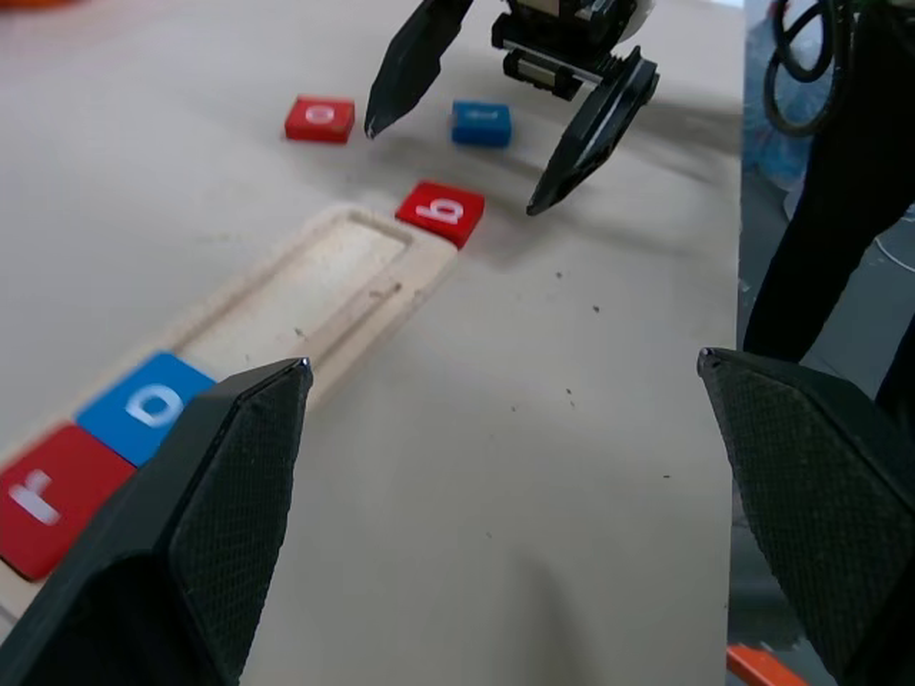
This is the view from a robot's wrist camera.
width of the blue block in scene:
1.2 inches
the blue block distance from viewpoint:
11.4 inches
